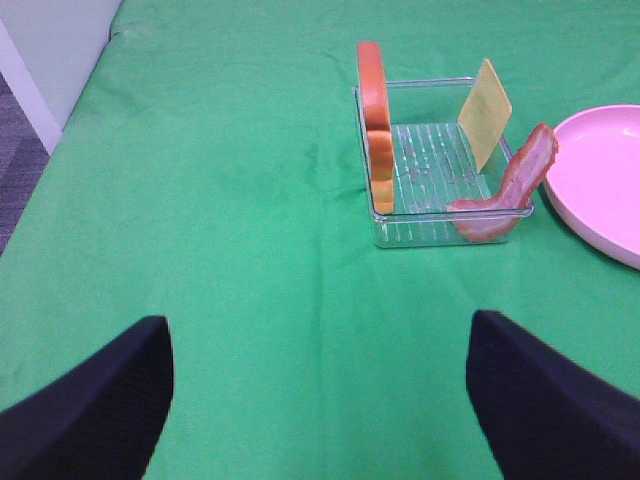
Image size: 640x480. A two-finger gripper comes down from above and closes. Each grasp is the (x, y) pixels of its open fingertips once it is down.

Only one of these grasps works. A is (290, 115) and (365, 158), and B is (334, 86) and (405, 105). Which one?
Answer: B

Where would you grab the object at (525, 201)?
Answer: [[333, 81], [409, 115]]

